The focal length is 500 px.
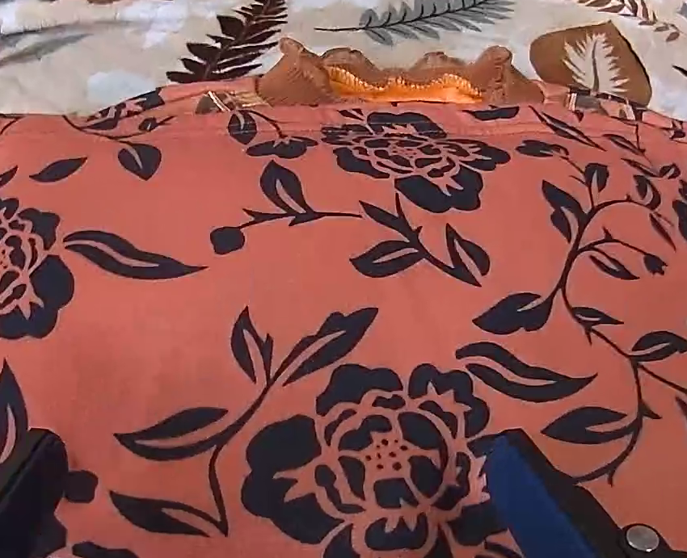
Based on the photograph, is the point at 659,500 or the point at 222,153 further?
the point at 222,153

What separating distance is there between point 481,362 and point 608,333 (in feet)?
0.166

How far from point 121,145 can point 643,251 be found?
0.732 ft

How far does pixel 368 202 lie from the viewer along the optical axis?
6.88 inches

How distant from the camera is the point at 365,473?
117 millimetres

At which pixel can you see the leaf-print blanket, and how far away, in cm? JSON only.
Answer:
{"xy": [112, 33], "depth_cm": 30.2}

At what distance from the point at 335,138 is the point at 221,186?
0.057 m

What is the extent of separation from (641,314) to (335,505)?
127 millimetres

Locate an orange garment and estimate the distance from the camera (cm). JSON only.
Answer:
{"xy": [316, 300], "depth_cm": 14.9}

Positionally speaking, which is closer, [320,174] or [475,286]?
[475,286]

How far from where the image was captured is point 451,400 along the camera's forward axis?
132 mm

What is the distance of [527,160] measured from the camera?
202mm

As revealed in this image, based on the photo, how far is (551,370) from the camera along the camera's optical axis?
14.0cm

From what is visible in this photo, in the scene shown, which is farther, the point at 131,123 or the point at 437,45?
the point at 437,45

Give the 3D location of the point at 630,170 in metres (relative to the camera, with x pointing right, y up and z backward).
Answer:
(0.143, 0.053, -0.211)

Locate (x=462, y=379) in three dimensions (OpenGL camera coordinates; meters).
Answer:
(0.034, -0.028, -0.137)

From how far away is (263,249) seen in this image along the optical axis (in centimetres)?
15.8

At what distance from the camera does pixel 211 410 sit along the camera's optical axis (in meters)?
0.125

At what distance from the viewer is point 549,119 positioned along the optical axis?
0.233 metres
